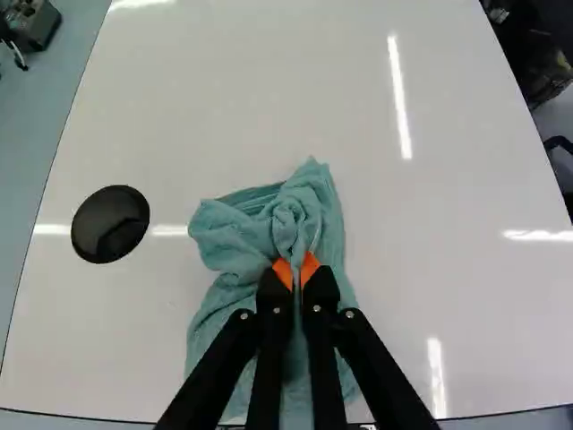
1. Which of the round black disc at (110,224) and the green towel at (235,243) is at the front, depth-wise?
the green towel
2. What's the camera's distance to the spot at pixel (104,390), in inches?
7.5 inches
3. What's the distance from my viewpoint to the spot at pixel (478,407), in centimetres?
17.7 centimetres
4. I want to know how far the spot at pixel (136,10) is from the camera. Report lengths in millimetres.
321 millimetres
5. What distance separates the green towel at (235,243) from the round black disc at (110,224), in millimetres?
165 millimetres
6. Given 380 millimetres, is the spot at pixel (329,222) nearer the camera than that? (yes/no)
yes
